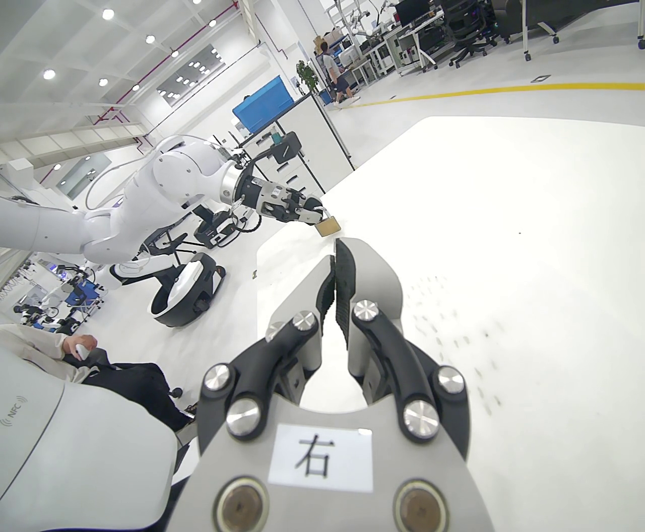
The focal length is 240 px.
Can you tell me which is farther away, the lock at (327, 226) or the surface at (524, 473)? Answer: The lock at (327, 226).
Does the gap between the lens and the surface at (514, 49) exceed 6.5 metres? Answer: No.
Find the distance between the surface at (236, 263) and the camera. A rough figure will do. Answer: 2.8 metres.
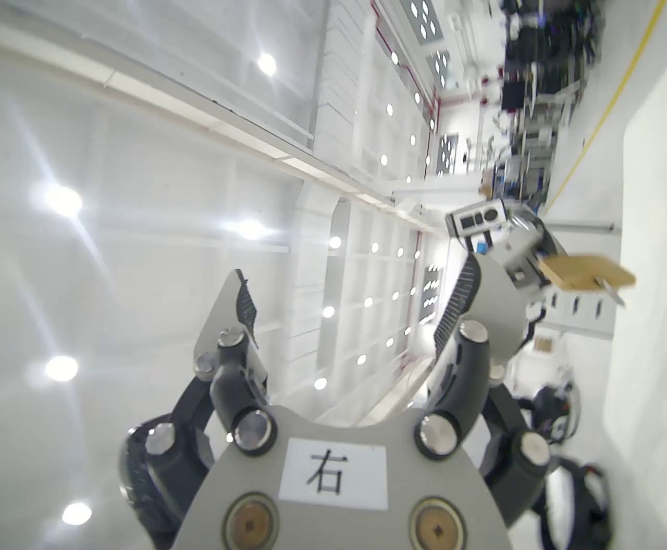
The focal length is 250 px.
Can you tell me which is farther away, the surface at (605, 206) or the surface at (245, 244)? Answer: The surface at (245, 244).
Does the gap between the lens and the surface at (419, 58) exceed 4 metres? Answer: Yes.
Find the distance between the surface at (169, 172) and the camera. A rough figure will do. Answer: 3.7 metres.
